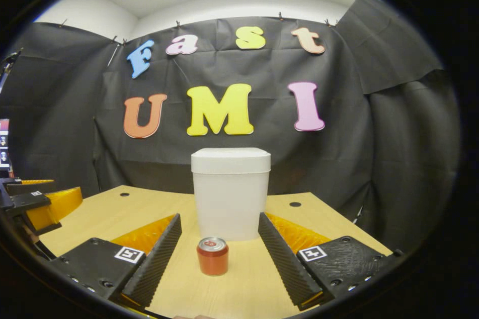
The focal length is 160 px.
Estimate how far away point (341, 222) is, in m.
0.373
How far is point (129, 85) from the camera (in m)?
0.888
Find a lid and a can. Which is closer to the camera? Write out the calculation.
Lid: at (212, 160), depth ≈ 36.3 cm
Can: at (212, 249), depth ≈ 24.1 cm
Compare the depths: 24.1 < 36.3
Answer: can
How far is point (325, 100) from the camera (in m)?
0.669
